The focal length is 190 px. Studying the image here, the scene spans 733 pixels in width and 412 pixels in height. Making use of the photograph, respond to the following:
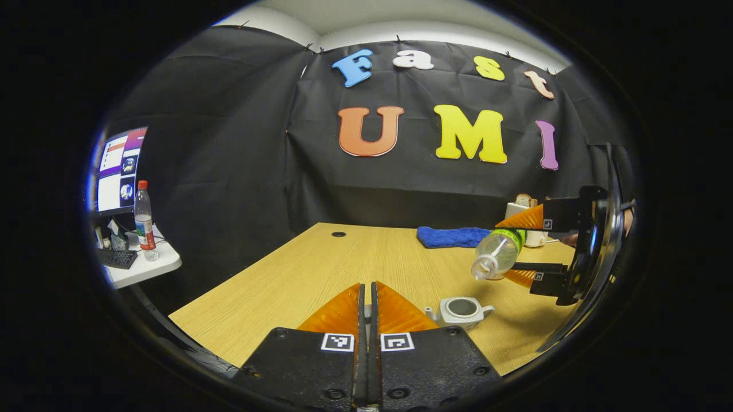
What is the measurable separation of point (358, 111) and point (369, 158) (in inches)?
11.01

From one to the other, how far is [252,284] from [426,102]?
971 millimetres

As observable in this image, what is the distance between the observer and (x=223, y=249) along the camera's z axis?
0.609 meters

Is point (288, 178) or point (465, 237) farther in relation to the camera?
point (288, 178)

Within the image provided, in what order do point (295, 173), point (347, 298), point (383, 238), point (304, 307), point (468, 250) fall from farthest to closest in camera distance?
point (295, 173)
point (383, 238)
point (468, 250)
point (304, 307)
point (347, 298)

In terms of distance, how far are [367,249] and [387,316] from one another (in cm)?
44.0

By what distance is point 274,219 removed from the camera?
0.810 m

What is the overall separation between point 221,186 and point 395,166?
0.756m

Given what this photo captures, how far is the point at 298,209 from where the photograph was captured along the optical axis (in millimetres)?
870

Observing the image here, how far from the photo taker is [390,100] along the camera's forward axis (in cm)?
72.2

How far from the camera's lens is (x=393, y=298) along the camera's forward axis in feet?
0.384

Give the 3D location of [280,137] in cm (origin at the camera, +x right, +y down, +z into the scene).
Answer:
(-43.1, -41.0, 77.9)

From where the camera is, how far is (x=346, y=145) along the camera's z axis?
0.783 m

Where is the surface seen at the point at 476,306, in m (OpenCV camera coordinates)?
(0.138, 0.138, 0.167)

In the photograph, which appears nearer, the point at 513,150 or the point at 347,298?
the point at 347,298

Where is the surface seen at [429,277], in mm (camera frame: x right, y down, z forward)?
(138, 169, 361)

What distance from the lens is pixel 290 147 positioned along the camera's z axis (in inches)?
32.16

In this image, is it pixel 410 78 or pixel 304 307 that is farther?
pixel 410 78

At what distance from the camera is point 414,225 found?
760 mm

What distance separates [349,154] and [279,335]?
80.4 centimetres

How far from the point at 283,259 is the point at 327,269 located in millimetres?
127

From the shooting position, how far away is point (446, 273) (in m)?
0.375

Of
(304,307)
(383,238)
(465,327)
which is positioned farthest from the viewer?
(383,238)
